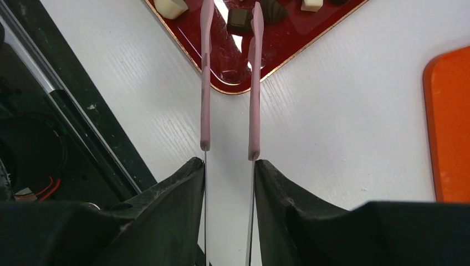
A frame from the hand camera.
The black metal rail seen at (83, 131) appears at a camera distance of 243 millimetres.
The left/right gap between the gripper fingers and the black metal rail seen at (83, 131) measures 151 millimetres to the left.
